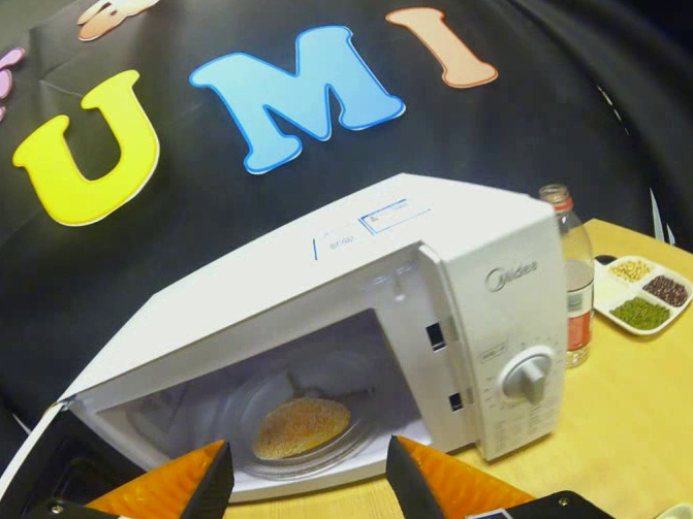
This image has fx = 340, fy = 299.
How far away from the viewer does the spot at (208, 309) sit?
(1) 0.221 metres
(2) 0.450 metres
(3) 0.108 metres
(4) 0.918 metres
(1)

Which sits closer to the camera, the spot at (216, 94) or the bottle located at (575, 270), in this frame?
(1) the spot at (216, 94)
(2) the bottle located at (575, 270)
(2)

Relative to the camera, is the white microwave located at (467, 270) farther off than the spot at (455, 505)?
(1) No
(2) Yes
(2)

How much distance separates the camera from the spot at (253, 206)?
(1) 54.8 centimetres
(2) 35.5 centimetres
(1)

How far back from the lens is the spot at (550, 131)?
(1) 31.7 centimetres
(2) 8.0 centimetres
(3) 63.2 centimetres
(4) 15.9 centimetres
(3)

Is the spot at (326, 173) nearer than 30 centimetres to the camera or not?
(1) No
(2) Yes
(1)

